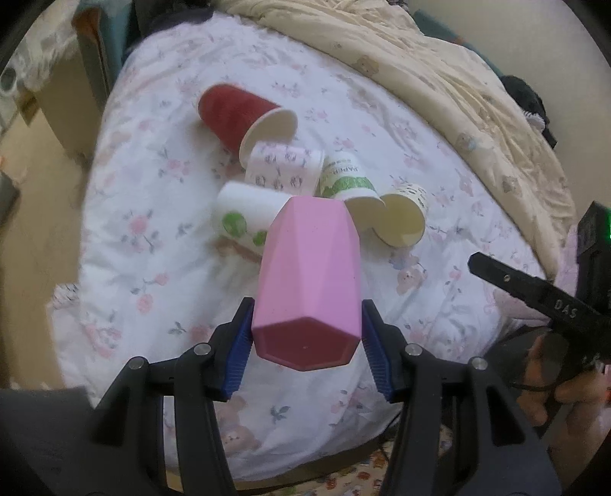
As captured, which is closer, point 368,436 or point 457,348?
point 368,436

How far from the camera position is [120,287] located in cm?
17.1

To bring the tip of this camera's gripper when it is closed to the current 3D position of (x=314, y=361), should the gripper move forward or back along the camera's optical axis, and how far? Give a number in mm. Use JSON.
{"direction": "back", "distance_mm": 25}

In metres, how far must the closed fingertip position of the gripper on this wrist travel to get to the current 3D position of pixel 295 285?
0.030

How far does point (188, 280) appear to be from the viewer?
0.201 meters

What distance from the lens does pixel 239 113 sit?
0.218 metres

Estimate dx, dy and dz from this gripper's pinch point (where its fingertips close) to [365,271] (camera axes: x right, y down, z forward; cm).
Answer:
(6.8, -0.4, 13.6)

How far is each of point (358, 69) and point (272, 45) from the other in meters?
0.214

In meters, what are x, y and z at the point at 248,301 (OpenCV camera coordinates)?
(-0.030, 0.029, 0.114)

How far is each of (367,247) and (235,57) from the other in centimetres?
45.0

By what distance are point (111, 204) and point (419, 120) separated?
0.565m

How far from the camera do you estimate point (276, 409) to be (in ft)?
0.574

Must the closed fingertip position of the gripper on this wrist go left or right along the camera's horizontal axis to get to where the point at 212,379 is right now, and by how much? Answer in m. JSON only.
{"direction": "left", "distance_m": 0.031}

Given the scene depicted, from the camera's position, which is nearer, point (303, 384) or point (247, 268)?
point (303, 384)

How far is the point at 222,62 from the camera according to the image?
13.21 inches

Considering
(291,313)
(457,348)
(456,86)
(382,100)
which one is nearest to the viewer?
(291,313)

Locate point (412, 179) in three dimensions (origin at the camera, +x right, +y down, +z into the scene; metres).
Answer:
(0.176, -0.109, 0.355)

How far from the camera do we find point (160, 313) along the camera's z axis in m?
0.177

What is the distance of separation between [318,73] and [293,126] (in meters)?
0.273

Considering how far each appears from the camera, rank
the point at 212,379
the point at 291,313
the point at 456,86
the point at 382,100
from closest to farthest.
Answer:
the point at 212,379, the point at 291,313, the point at 382,100, the point at 456,86

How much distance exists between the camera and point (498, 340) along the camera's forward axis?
25.7 centimetres

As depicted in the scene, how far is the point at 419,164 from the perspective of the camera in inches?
14.66

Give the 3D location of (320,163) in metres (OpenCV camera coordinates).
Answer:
(0.014, -0.078, 0.218)

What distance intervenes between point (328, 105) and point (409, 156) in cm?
17.3

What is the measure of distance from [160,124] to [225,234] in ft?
0.691

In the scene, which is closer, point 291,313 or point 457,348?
point 291,313

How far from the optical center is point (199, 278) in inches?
8.10
